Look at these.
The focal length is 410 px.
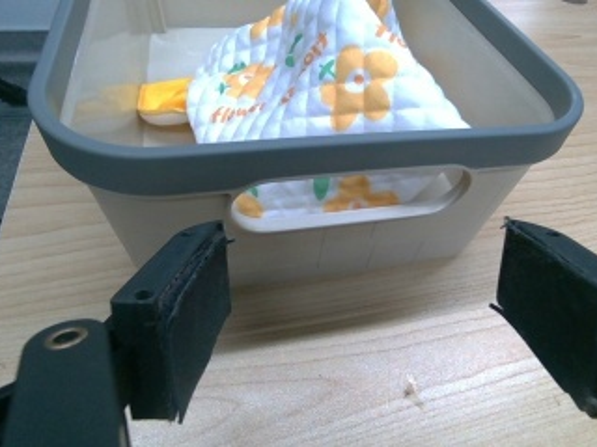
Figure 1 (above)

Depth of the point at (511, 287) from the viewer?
9.1 centimeters
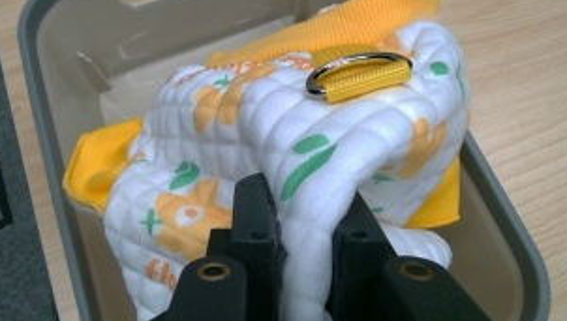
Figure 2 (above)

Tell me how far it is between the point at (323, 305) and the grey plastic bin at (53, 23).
23.8 centimeters
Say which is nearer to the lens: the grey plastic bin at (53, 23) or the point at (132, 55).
the grey plastic bin at (53, 23)
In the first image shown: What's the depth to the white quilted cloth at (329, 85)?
14.8 centimeters
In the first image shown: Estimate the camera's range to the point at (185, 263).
8.0 centimeters
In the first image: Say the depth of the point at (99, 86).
17.2 centimeters
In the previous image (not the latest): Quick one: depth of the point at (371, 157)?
12.3 centimeters
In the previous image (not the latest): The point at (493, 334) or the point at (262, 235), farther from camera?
the point at (493, 334)
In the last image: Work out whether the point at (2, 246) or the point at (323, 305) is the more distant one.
the point at (2, 246)
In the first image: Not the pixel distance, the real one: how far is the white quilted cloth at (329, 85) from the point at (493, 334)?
13.3 centimeters
